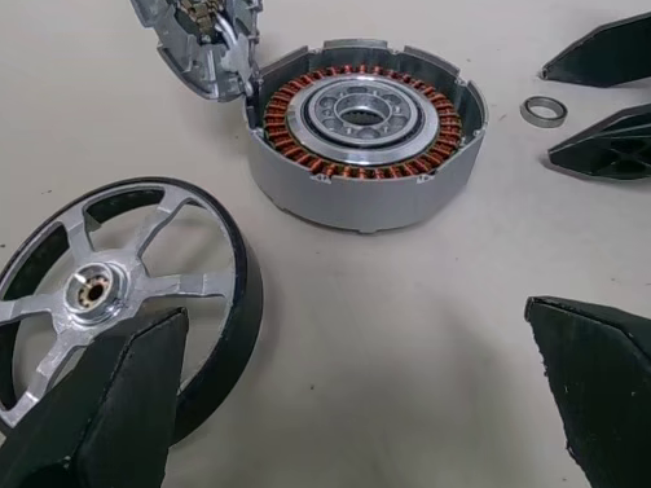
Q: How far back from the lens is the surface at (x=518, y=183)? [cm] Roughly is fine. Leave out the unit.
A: 21
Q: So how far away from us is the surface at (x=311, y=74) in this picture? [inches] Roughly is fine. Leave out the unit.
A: 8
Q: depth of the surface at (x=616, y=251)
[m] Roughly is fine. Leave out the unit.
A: 0.19
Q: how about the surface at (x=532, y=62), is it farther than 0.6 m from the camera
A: No.
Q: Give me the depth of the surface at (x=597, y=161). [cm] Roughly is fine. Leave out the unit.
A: 20
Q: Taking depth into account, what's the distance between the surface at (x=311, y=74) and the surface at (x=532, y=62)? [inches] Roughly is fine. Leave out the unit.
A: 5
